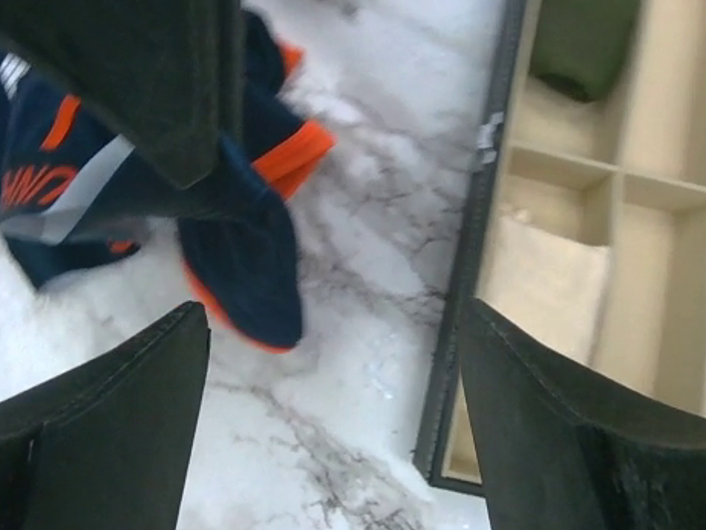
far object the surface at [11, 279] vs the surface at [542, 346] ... surface at [11, 279]
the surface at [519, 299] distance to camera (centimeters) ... 28.6
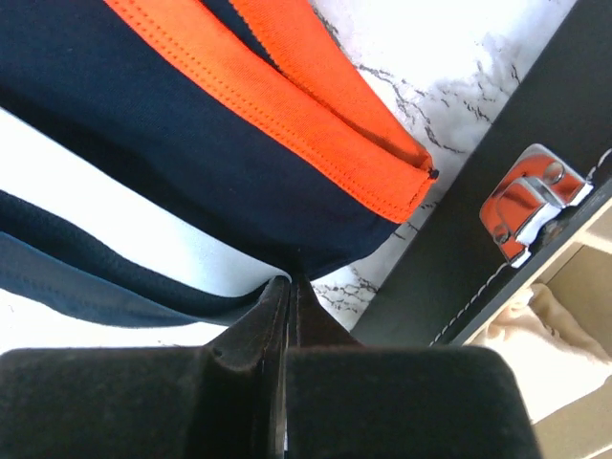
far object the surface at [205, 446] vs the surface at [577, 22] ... surface at [577, 22]
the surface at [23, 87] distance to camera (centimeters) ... 10.8
